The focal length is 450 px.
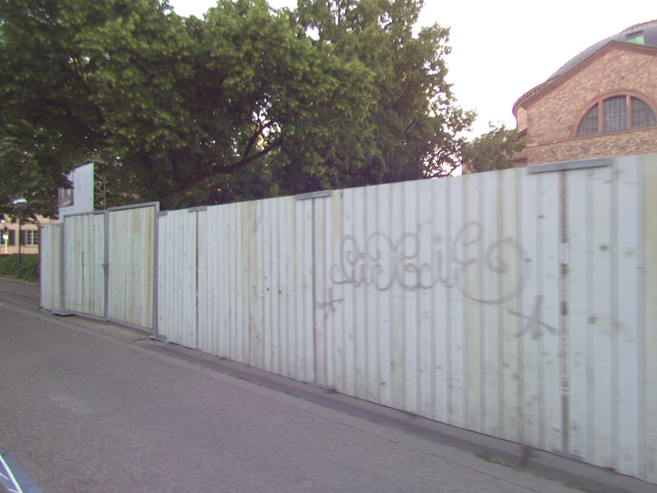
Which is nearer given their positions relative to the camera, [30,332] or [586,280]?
[586,280]

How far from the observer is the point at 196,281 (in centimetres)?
656

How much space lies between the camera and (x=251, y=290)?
18.1 feet

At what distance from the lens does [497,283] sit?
3316 mm

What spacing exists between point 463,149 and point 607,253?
18.1m

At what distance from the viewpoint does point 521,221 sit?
3213 millimetres

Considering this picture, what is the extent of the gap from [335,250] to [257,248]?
1.31 metres

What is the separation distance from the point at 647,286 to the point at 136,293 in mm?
7617

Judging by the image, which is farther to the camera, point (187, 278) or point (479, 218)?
point (187, 278)

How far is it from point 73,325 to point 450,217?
879 centimetres

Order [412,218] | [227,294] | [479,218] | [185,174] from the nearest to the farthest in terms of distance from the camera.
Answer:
[479,218] < [412,218] < [227,294] < [185,174]

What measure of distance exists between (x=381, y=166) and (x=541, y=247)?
1669 centimetres

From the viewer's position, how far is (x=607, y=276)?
9.21ft

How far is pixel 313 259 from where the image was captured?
475 cm

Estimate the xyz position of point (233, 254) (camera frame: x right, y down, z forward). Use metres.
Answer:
(-1.21, 0.10, 5.83)

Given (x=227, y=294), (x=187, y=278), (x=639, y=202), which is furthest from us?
(x=187, y=278)

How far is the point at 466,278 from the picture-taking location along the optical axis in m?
3.50

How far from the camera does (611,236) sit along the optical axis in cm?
278

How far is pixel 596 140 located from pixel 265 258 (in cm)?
4438

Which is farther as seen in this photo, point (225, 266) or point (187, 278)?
point (187, 278)

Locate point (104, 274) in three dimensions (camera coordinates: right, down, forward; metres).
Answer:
(-4.36, 0.52, 9.09)

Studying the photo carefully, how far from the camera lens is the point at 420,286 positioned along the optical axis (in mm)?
3804

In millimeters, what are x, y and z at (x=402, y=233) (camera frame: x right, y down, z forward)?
(655, -115, 3927)
